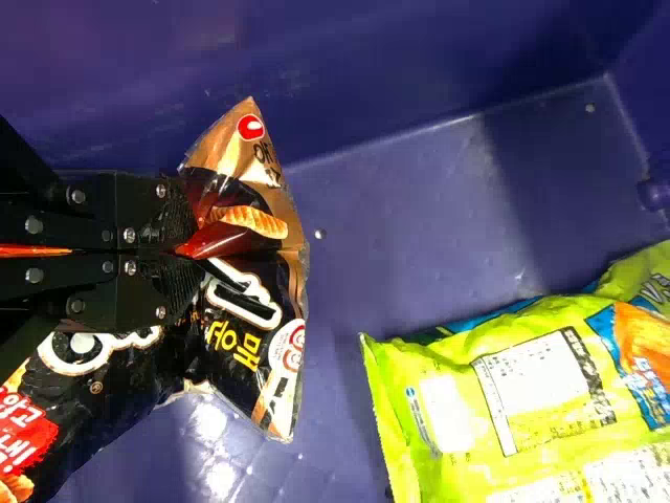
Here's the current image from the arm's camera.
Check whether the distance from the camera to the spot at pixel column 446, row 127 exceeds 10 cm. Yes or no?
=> Yes.
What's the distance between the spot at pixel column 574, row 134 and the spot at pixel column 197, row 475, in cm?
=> Approx. 31.3 cm.
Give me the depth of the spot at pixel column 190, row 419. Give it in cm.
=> Approx. 25.0 cm.
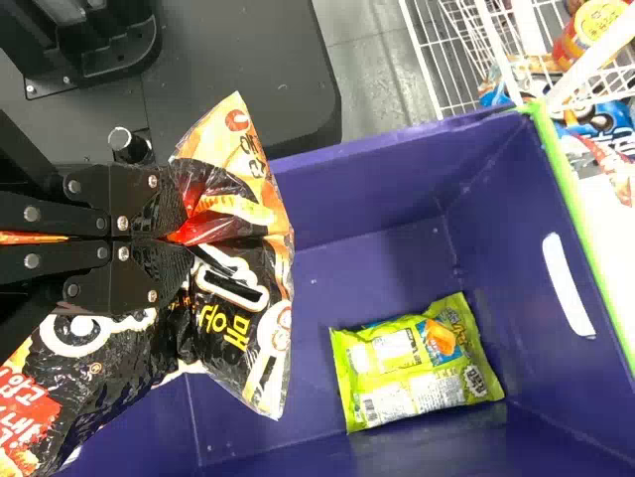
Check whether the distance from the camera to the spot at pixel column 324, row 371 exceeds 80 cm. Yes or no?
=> No.
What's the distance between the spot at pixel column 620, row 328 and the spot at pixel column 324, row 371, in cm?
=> Approx. 27.1 cm.
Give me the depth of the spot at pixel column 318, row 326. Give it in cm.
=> Approx. 42.3 cm.
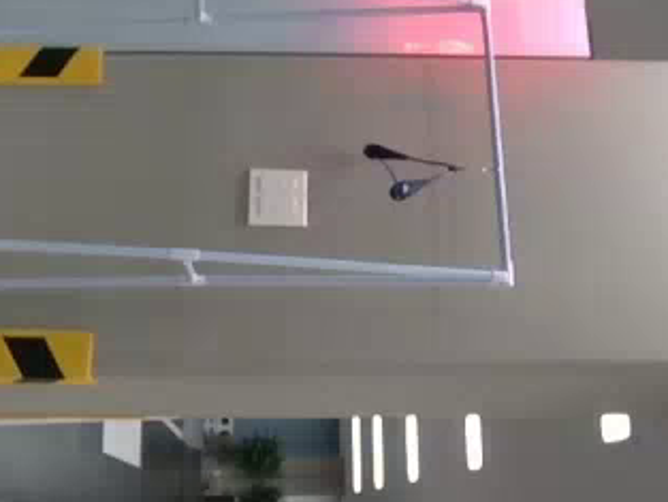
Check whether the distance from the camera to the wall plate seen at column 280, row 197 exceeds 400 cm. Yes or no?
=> No.
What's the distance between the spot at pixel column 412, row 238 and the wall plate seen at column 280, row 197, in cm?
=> Approx. 28.1 cm.
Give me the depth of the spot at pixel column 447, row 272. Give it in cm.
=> Approx. 145.3 cm.
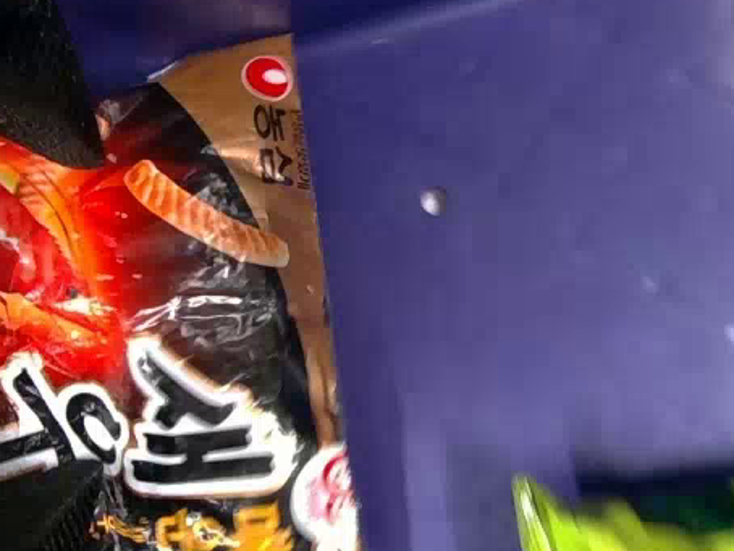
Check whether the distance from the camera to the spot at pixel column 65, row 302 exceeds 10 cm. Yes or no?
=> Yes.
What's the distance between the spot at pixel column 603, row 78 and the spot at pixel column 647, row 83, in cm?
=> Approx. 1.2 cm.
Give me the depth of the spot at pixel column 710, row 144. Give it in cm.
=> Approx. 17.8 cm.
